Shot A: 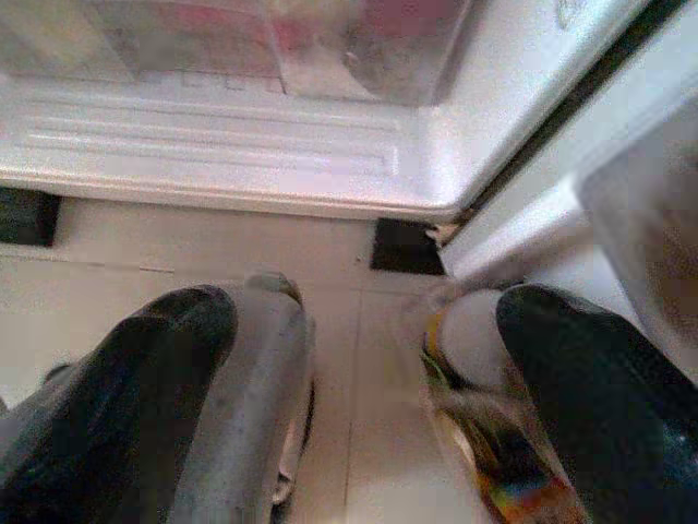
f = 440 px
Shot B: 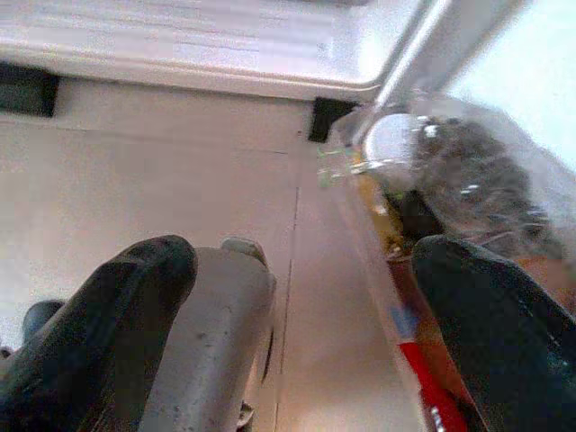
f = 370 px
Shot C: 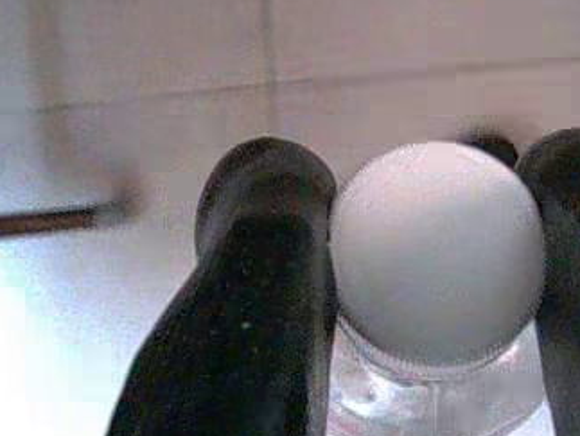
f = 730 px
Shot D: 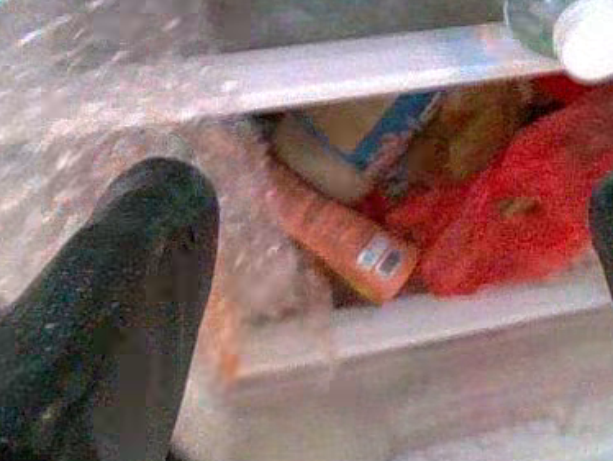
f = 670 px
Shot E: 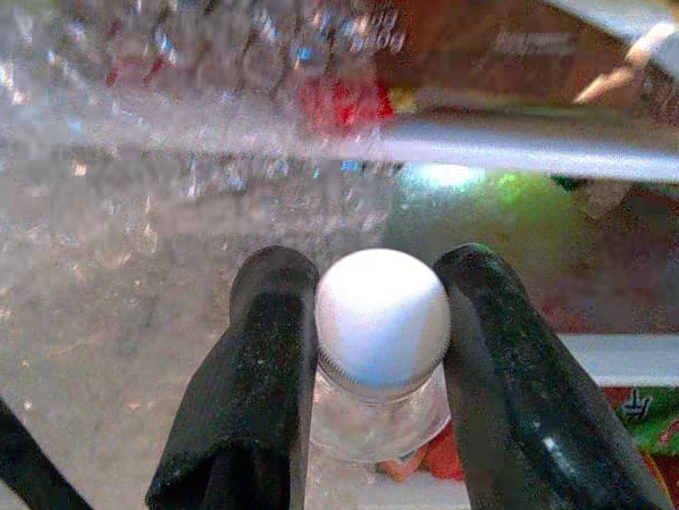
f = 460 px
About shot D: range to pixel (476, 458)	62.5 cm
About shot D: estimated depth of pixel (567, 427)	62.2 cm
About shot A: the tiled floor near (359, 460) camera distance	52.5 cm
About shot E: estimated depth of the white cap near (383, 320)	8.4 cm
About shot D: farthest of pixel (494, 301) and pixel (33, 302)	Pixel (494, 301)
